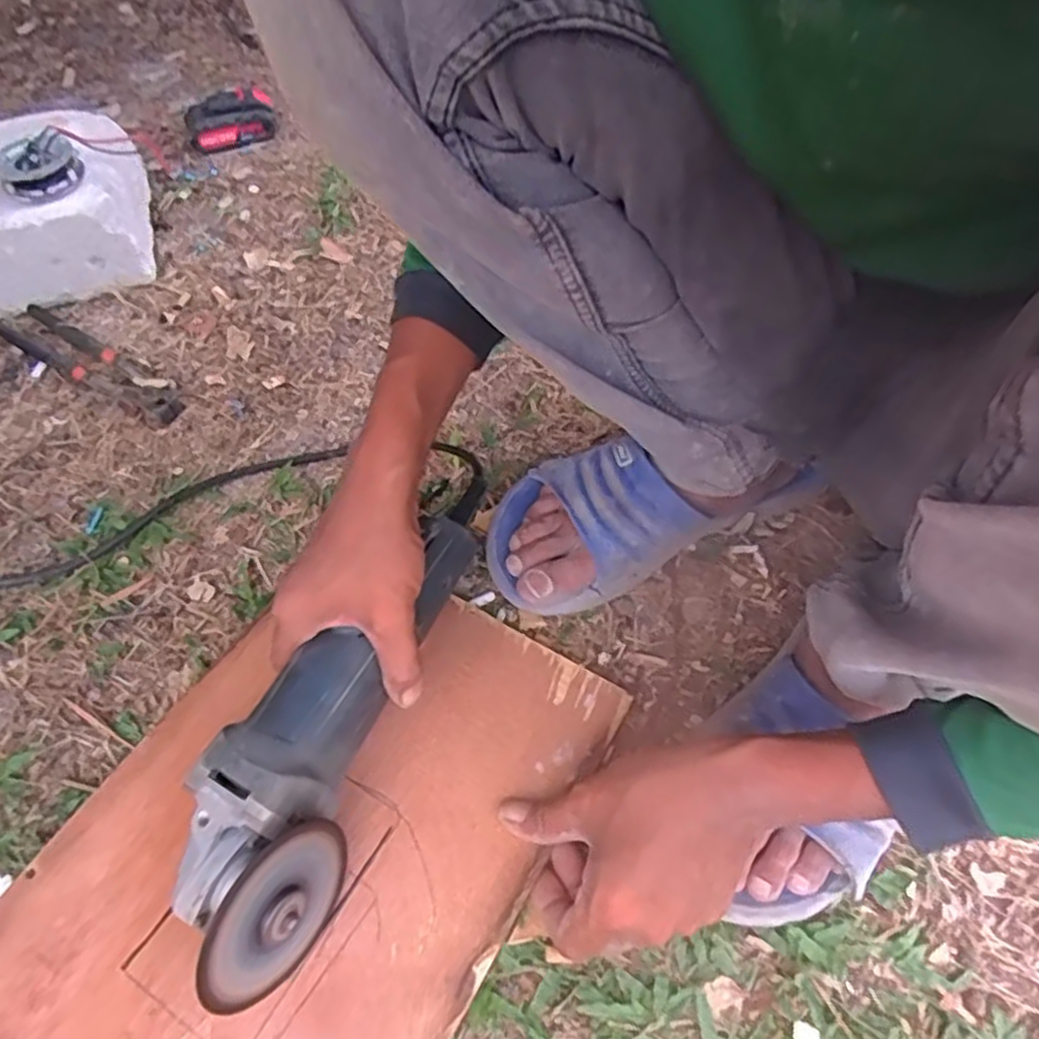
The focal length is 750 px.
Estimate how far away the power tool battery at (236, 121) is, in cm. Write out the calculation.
Opposite edges: (186, 129), (274, 110)
Actual size ≈ 11.3 cm
Size in the image = sqrt((274 - 186)^2 + (129 - 110)^2) = 90 px
Distance = focal length * actual size / size in the image = 750 * 11.3 / 90 = 94.2 cm
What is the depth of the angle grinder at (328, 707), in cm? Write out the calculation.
Opposite edges: (472, 478), (267, 994)
Actual size ≈ 32.6 cm
Size in the image = sqrt((472 - 267)^2 + (994 - 478)^2) = 555 px
Distance = focal length * actual size / size in the image = 750 * 32.6 / 555 = 44.1 cm
